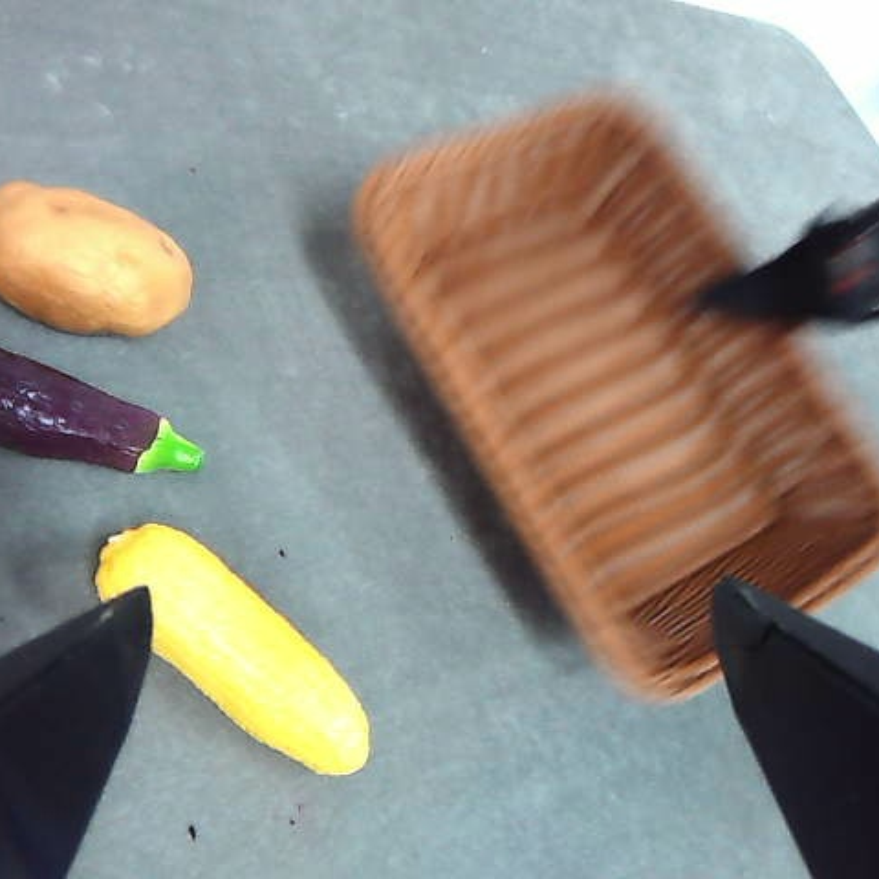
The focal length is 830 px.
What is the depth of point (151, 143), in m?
0.482
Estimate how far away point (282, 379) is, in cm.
44.1
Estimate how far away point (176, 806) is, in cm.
32.1
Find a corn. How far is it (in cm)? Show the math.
Location: (227, 643)
Edge pixels: (110, 537), (364, 764)
Size in the image = √((364 − 110)² + (764 − 537)²) = 341 px
Real size ≈ 13.6 cm
Depth = focal length × real size ÷ size in the image = 830 × 13.6 ÷ 341 = 33.1 cm
